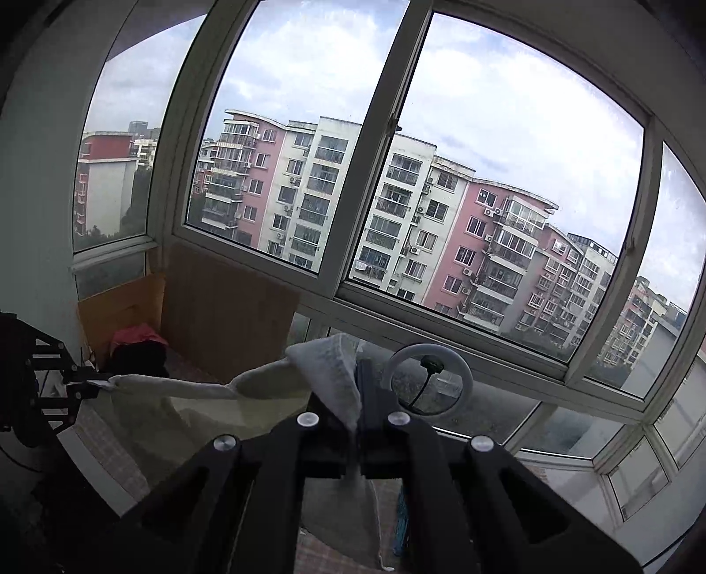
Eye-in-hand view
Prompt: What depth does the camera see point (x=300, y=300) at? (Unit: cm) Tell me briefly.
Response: 80.4 cm or so.

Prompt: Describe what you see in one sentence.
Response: My gripper is in front of a pale cloth in a windowed room, with a ring-shaped white object nearby and pink and white apartment buildings under a cloudy sky outside.

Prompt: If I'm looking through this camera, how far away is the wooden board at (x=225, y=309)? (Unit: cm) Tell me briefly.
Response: It's roughly 82.1 cm from the lens.

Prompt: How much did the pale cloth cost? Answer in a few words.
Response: Can't tell from the photo.

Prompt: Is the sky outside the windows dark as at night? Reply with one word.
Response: No

